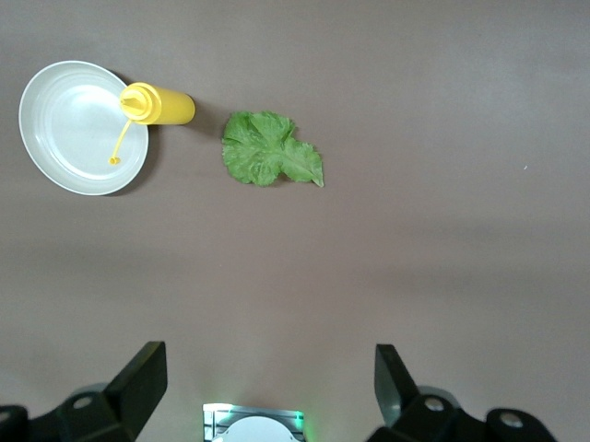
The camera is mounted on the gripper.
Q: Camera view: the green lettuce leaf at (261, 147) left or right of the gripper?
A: left
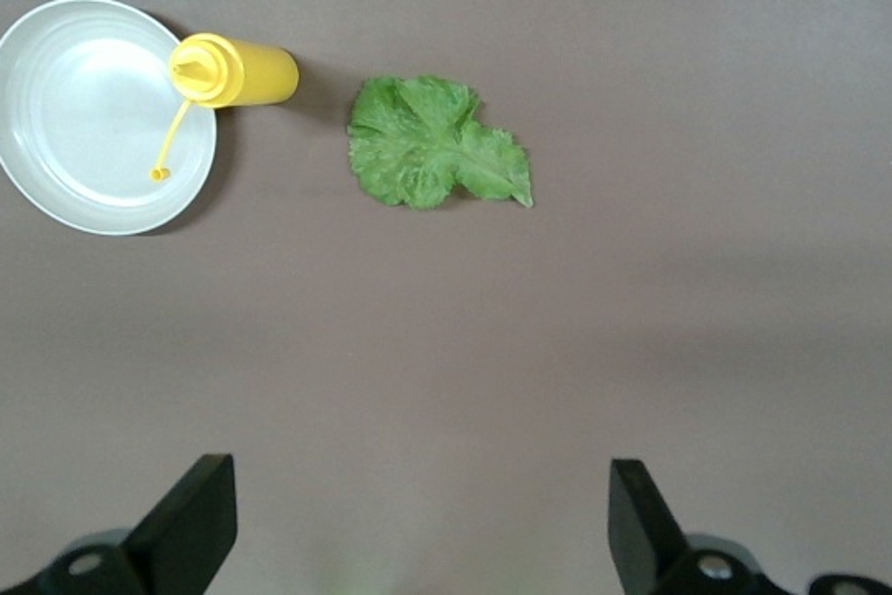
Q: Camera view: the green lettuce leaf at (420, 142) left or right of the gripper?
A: left
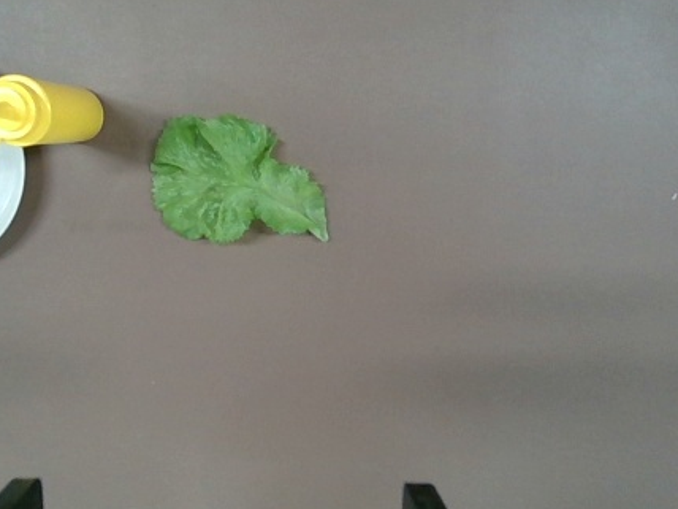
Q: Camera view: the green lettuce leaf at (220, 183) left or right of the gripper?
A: left
